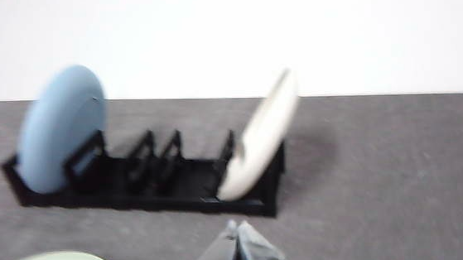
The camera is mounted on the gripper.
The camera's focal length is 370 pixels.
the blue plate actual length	7 inches
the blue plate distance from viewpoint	19 inches
